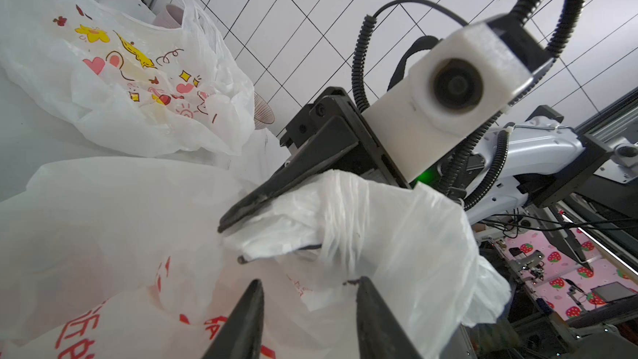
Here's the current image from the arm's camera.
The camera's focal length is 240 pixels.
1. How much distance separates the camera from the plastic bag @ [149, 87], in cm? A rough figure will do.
38
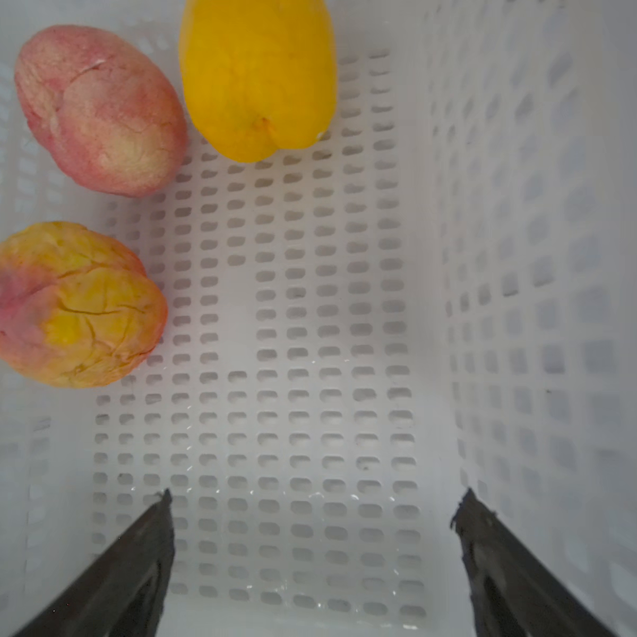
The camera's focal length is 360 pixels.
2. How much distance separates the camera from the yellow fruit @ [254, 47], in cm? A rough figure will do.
13
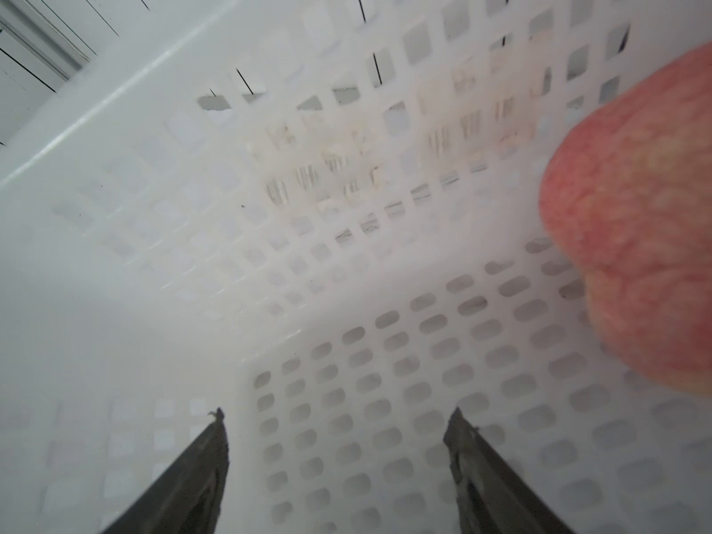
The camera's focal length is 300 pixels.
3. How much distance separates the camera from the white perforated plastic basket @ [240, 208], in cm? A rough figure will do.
12
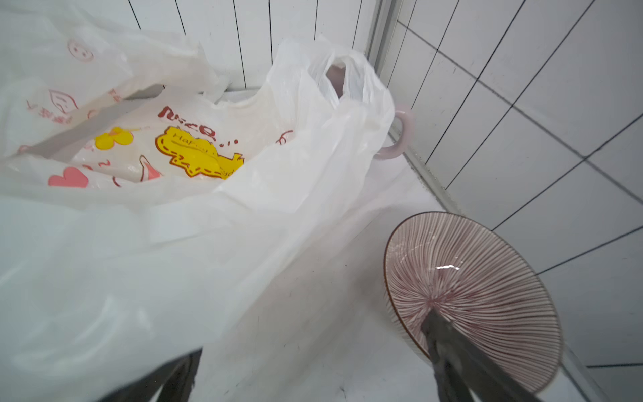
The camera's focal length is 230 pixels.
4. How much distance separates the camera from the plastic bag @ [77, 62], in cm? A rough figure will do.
17
